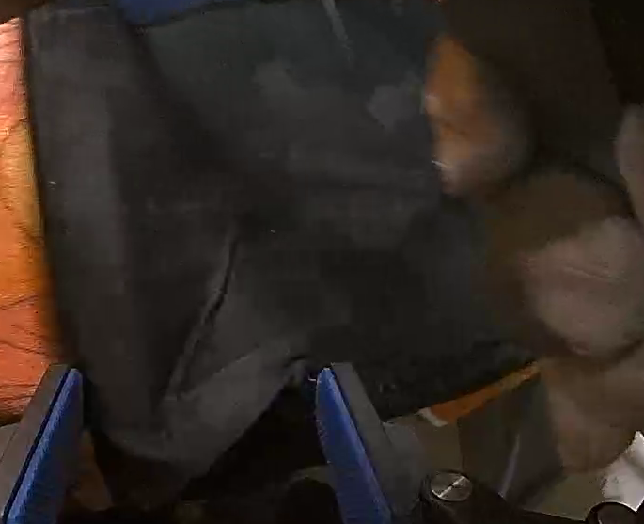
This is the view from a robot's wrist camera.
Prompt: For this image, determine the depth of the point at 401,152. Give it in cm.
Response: 24.3

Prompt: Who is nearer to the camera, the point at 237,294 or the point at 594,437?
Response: point at 594,437

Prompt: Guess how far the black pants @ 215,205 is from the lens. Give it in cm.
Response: 16.5

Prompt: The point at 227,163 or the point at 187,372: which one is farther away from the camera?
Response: point at 227,163

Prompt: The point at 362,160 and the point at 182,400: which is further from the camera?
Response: point at 362,160

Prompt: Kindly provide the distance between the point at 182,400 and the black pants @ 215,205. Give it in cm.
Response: 5.9

